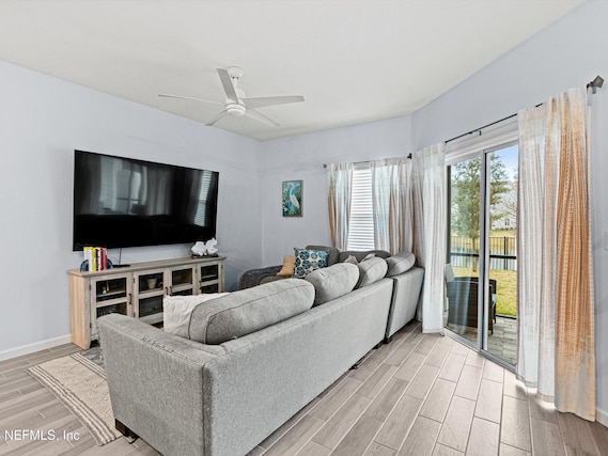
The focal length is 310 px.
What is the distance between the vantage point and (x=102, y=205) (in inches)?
135

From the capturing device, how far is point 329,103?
383 cm

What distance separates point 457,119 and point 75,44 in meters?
3.64

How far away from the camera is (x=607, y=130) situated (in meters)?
1.96

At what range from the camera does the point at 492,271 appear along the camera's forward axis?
3007mm

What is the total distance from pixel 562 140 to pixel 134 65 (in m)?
3.57

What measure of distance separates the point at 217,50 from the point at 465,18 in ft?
6.37

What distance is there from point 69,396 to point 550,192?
3787 mm

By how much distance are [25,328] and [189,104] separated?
2.98 m

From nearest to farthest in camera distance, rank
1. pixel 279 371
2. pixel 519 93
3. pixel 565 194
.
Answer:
pixel 279 371 → pixel 565 194 → pixel 519 93

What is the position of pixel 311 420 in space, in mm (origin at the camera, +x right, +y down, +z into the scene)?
(49, 1253, 2016)

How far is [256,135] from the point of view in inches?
210

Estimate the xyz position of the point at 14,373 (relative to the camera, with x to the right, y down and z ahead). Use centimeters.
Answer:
(-249, 125, 266)

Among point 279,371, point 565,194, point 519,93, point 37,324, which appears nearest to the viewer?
point 279,371

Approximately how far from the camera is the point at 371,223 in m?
4.60

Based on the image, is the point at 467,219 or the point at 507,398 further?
the point at 467,219

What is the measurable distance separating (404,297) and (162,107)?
3.80 m

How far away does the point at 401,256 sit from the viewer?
3.67 metres

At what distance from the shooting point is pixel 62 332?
10.8 ft

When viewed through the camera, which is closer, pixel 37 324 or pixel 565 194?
pixel 565 194

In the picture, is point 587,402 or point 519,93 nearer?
point 587,402

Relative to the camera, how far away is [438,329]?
359 cm

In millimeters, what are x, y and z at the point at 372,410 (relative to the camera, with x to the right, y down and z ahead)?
(467, 1248, 2114)
